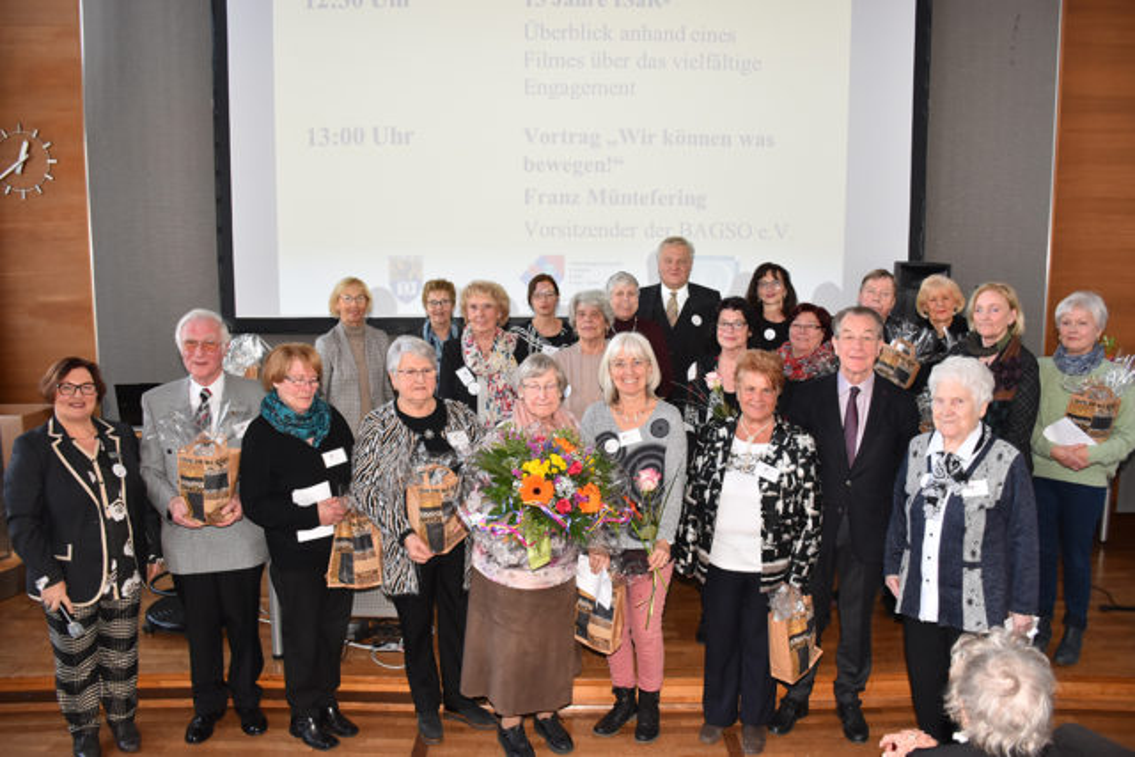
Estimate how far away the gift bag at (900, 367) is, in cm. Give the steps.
Endpoints: (908, 341), (890, 380)
True span: about 19.9 cm
Span in the image = sqrt((908 - 890)^2 + (380 - 341)^2) = 43 px
Focal length: about 810 px
Depth = focal length * true span / span in the image = 810 * 19.9 / 43 = 374.9 cm
